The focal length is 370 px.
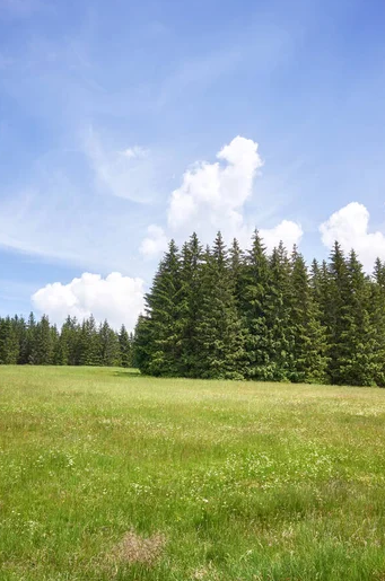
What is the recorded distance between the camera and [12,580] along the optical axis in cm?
389

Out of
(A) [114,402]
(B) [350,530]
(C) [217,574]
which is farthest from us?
(A) [114,402]

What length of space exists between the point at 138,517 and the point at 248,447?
606 centimetres

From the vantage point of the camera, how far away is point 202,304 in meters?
59.8

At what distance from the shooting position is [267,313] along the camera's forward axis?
5747cm

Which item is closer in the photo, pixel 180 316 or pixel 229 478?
pixel 229 478

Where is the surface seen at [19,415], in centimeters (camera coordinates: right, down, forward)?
(-731, 533, 1573)

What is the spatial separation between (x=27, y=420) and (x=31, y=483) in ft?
25.6

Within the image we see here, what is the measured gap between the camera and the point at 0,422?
14.0 metres

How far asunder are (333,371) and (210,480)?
52.7m

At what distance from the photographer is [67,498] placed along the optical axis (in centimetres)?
702

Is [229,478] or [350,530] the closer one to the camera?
[350,530]

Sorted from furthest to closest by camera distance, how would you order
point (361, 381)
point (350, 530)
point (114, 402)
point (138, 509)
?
point (361, 381) > point (114, 402) > point (138, 509) > point (350, 530)

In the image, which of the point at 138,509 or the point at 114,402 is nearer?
the point at 138,509

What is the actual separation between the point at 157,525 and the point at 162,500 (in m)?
1.22

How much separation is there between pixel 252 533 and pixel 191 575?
1.74m

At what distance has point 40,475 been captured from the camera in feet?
27.4

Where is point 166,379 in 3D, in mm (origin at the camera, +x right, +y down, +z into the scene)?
(-3439, 11964, 49316)

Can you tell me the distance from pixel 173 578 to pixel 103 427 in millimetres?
10882

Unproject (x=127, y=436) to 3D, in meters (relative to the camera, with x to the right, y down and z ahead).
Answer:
(-2.21, 4.95, 12.47)

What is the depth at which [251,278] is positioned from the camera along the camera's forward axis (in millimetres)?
59861

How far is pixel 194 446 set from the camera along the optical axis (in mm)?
11260

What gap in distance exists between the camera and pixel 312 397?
2835 cm
